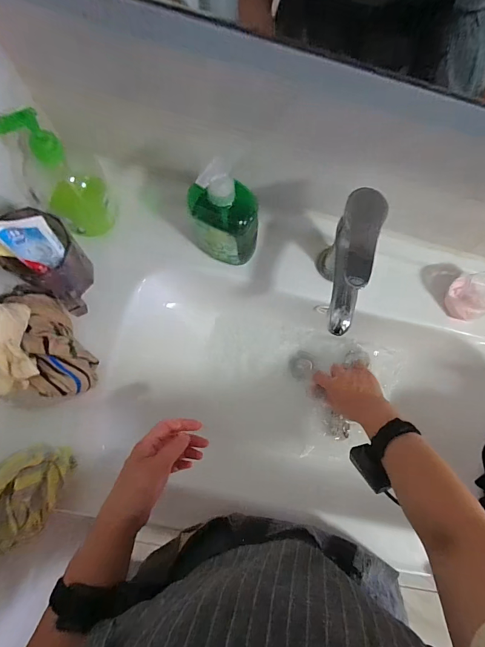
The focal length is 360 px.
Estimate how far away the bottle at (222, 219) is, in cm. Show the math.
Edges: (219, 160), (219, 261)
Actual span ≈ 12.1 cm
Span in the image = 261 - 160 = 101 px
Distance = focal length * actual span / span in the image = 360 * 12.1 / 101 = 43.1 cm
